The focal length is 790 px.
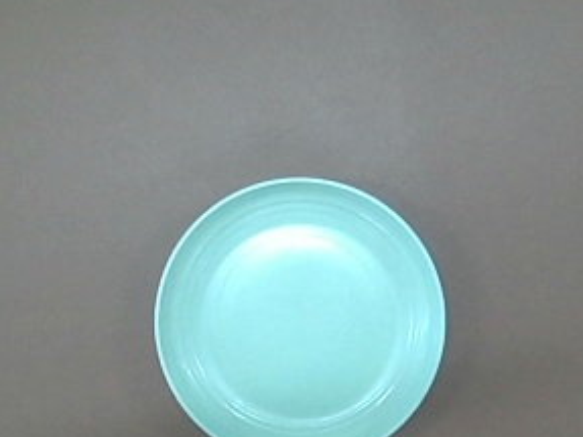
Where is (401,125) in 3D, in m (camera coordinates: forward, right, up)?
(0.560, 0.076, 0.063)

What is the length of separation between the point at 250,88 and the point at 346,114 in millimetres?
68

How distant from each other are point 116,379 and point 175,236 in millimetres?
110

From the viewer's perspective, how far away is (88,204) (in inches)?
21.98

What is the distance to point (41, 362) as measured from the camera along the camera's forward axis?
1.816 feet

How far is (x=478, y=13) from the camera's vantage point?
0.56 metres

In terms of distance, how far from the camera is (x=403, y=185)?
1.831ft

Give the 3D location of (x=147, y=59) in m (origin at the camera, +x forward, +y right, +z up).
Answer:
(0.562, -0.099, 0.107)

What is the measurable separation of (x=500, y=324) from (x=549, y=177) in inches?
4.24

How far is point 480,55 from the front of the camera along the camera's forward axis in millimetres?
562

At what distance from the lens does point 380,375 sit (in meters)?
0.54

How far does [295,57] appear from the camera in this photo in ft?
1.84

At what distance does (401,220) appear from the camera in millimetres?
532

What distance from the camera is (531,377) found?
21.75 inches

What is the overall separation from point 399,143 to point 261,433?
224 millimetres

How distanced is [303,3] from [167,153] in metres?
0.14

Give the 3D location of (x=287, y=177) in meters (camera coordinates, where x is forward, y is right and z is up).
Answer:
(0.560, -0.003, 0.027)

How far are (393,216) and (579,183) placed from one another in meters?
0.14
